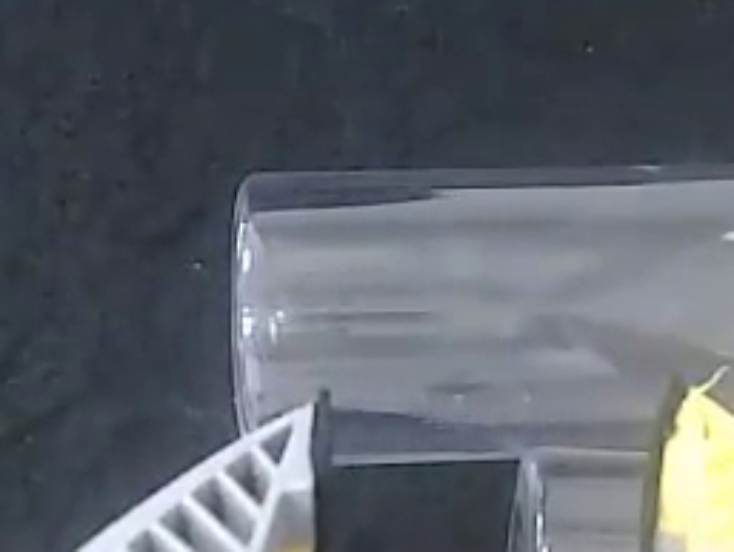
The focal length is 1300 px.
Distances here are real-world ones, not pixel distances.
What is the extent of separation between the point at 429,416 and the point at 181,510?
0.194 feet

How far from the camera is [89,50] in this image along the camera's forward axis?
242 mm

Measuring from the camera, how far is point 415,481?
0.205 meters

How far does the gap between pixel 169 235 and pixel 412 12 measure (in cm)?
6.3

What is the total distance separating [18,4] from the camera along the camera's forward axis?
0.247 meters

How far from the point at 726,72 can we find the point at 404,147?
6.2 cm

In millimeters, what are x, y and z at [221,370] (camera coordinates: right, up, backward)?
(-24, -15, -213)

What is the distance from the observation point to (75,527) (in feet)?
0.664

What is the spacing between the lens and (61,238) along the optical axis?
0.739 feet

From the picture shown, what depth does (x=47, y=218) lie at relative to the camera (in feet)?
0.745

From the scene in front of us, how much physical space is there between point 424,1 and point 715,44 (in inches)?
2.19

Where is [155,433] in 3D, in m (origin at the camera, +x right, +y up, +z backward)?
(-0.033, -0.025, -0.209)

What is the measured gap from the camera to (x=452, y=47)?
9.46 inches

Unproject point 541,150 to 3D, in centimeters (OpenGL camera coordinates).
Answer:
(3.1, 2.3, -23.0)

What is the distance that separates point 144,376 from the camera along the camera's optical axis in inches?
8.40

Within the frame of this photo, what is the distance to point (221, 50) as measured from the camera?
24.1cm
